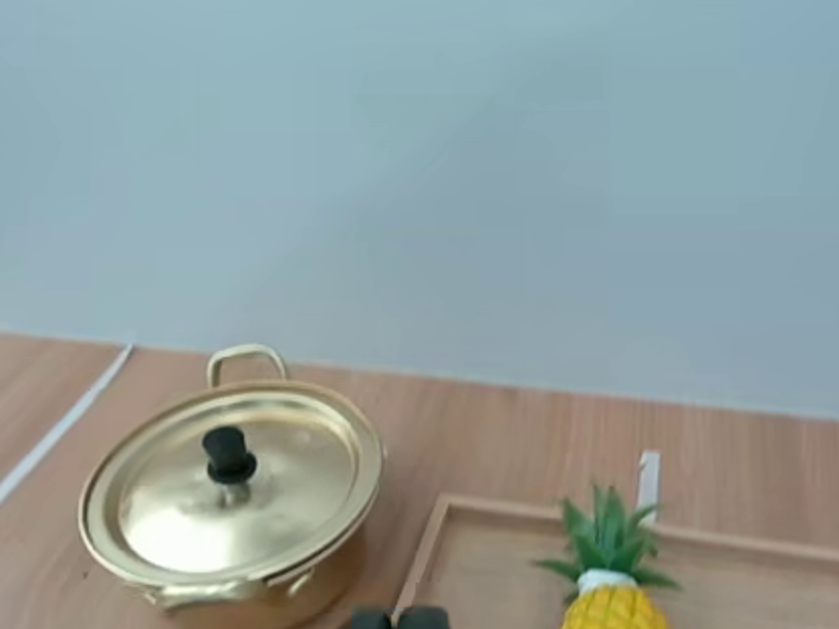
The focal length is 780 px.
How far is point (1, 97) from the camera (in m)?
0.560
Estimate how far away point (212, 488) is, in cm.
39.9
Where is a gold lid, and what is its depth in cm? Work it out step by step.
Position in the image: (234, 486)
Edge pixels: (134, 581), (337, 393)
Apparent size = √((337 − 134)² + (581 − 393)²) = 277 px
Real size ≈ 14.1 cm
Distance from the camera = focal length × real size / apparent size = 780 × 14.1 / 277 = 39.7 cm
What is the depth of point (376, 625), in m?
0.108
